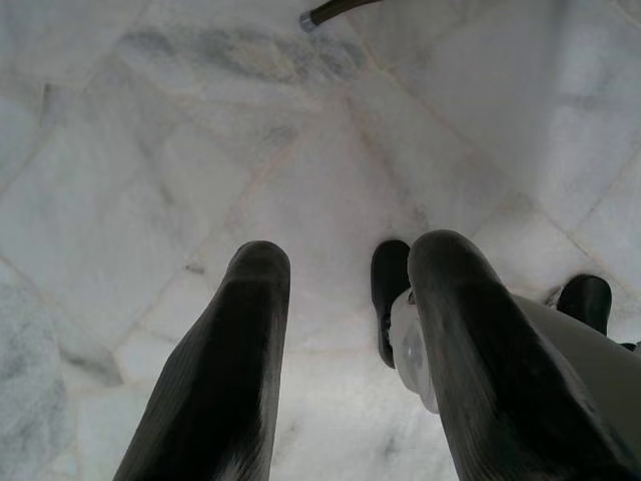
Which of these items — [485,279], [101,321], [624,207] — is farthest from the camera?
[101,321]

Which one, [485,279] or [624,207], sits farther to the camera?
[624,207]

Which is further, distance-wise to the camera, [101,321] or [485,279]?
[101,321]

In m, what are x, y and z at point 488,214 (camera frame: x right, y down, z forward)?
(0.250, -0.038, 0.618)

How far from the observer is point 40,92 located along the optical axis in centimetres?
66.3

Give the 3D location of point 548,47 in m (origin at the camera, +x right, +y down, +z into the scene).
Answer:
(0.341, -0.292, 0.615)

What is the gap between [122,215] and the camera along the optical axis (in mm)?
656

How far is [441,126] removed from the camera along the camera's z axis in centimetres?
62.6

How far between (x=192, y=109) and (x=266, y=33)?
0.166 meters

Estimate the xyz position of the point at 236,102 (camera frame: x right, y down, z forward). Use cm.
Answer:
(-13.7, -21.6, 64.1)

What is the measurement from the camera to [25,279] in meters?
0.677

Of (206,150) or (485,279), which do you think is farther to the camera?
(206,150)

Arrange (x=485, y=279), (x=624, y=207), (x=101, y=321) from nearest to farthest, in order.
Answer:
(x=485, y=279), (x=624, y=207), (x=101, y=321)

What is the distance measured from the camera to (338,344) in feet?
2.106

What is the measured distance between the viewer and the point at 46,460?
0.691 m

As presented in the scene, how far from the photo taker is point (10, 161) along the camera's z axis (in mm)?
672

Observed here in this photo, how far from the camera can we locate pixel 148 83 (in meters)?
0.651

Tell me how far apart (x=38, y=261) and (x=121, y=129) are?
10.26 inches

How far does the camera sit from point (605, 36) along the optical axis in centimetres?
61.2

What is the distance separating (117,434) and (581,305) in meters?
0.764

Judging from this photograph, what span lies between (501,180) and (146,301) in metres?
0.591

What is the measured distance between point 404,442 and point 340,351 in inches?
7.00

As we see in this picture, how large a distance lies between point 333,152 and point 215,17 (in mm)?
286
